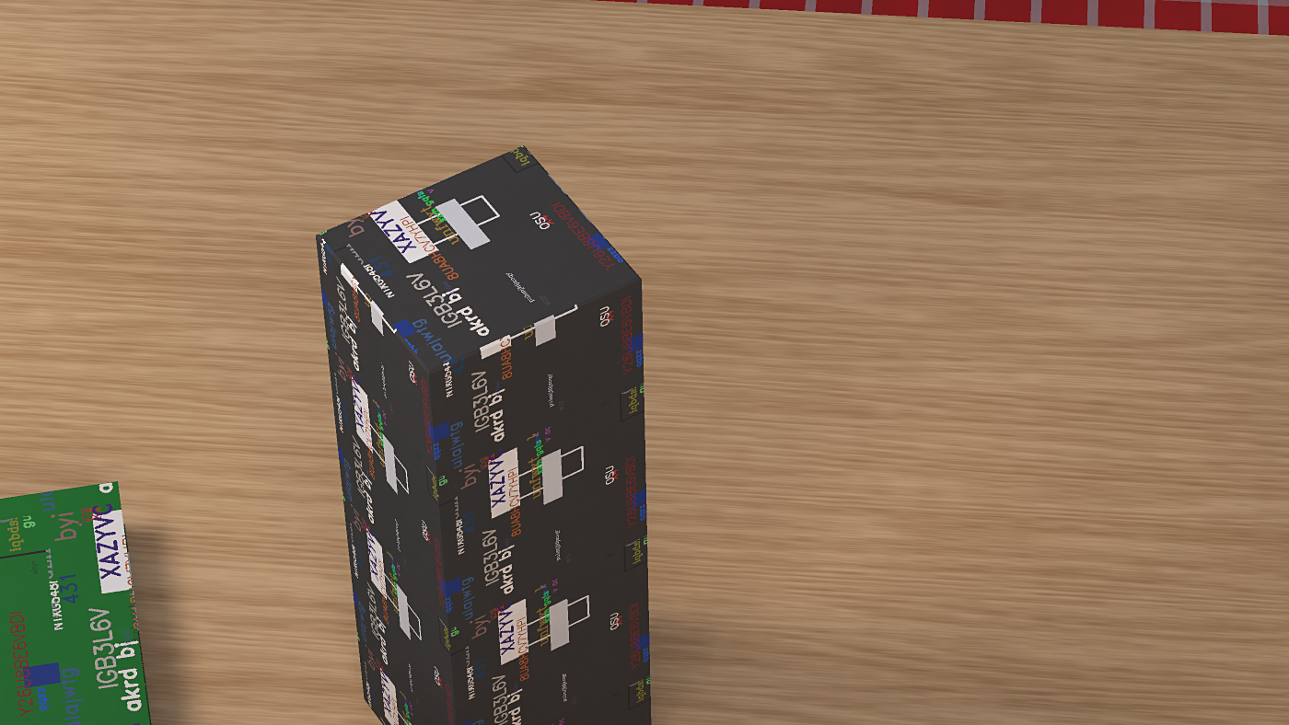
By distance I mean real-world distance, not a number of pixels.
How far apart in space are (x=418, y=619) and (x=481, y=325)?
13.5 centimetres

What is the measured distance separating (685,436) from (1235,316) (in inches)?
8.37

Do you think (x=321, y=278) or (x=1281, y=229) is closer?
(x=321, y=278)

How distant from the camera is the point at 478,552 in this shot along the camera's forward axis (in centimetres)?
122.5

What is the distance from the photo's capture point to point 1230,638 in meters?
1.37

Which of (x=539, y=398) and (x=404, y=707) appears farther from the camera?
(x=404, y=707)

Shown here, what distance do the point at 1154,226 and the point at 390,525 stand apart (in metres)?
0.39

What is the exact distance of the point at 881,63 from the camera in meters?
1.58

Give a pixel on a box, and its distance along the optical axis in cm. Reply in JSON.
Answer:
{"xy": [492, 454], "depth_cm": 119.8}

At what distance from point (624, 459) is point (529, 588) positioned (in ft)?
0.17

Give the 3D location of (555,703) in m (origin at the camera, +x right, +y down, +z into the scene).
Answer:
(-0.029, 0.111, 1.300)

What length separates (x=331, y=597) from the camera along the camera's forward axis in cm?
139.3

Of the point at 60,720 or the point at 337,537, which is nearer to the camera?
the point at 60,720

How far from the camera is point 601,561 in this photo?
49.75 inches

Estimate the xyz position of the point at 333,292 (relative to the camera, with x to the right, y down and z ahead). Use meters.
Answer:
(-0.094, -0.021, 1.206)

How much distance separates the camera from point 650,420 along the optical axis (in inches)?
57.02

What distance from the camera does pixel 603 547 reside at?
4.132 ft

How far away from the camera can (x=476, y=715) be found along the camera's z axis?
1279 millimetres
